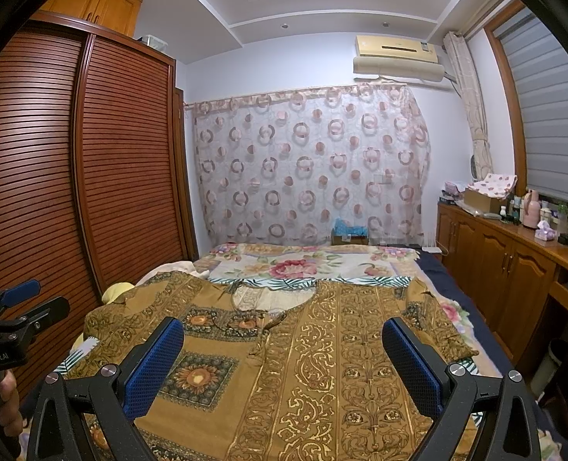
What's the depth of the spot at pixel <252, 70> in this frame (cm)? 194.3 cm
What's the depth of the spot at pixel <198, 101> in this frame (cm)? 210.4 cm
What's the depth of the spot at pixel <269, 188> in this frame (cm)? 218.2 cm
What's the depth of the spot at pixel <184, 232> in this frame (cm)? 145.2 cm
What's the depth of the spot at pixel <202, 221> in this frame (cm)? 239.6 cm
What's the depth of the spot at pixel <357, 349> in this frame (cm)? 30.4 cm
